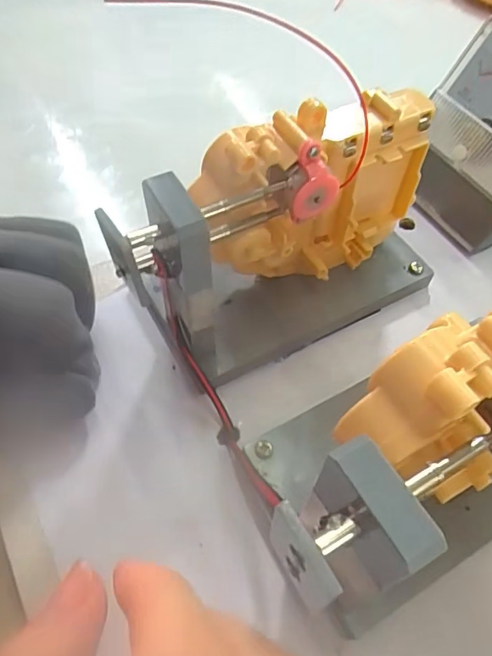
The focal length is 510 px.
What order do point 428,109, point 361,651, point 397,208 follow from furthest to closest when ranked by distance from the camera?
1. point 397,208
2. point 428,109
3. point 361,651

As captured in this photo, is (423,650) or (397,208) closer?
(423,650)

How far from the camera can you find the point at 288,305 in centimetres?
22.3

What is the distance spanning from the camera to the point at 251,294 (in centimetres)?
22.5

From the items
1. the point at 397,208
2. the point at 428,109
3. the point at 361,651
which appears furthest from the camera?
the point at 397,208

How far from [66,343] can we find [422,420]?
127 mm

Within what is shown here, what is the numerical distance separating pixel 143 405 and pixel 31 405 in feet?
0.137

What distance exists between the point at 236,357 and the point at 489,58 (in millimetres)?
174

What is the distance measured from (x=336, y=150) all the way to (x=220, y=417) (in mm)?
108

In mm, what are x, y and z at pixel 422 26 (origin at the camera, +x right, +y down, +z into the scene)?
(191, -326, 554)

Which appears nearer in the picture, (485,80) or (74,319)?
(74,319)

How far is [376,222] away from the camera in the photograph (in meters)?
0.224

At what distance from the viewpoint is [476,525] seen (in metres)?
0.177

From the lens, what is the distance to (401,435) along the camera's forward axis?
13.0 cm

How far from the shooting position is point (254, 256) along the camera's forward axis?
18.7 centimetres

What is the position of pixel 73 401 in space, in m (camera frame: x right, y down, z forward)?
(-0.065, 0.028, 0.192)

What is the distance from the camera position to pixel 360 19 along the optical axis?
1.799 ft

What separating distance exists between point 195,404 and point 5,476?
0.242 ft

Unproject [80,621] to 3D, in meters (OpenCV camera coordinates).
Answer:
(-0.037, 0.065, 0.113)

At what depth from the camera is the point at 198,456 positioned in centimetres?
19.5

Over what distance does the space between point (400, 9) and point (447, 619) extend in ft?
1.941

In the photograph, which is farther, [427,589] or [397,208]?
[397,208]

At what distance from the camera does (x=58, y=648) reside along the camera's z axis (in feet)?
0.362
